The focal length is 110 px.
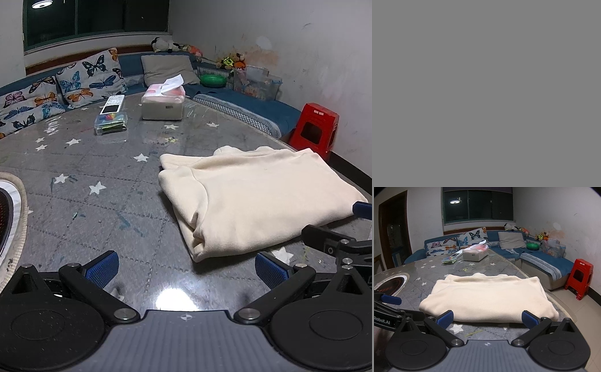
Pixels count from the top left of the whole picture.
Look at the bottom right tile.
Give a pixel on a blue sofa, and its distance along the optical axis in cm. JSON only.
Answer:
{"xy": [537, 258], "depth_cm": 146.4}

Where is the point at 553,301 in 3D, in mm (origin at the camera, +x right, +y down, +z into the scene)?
(163, 41, 222)

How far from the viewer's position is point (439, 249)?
5.677 feet

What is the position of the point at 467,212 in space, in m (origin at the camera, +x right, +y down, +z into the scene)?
(-0.532, -1.983, 2.367)

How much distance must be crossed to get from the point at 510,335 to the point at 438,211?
2.394 metres

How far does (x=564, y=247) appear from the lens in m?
1.438

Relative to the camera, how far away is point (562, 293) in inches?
50.74

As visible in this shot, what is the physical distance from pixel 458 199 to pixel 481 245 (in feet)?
8.979

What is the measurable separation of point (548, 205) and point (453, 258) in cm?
229.3

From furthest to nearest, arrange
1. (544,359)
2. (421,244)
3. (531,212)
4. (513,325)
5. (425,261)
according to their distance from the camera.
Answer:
(531,212) → (421,244) → (425,261) → (513,325) → (544,359)

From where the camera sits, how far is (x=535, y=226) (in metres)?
2.086

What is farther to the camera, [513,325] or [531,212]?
[531,212]

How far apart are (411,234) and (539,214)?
2849 mm

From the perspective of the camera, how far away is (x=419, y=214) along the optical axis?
1459 mm

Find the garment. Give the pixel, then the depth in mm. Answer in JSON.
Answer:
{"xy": [487, 296], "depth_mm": 217}

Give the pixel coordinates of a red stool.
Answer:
(579,279)

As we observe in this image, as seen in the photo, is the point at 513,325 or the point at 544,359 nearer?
the point at 544,359

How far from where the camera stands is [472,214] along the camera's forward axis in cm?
243.7

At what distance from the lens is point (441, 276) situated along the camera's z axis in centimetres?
36.0

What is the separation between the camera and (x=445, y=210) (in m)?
2.106
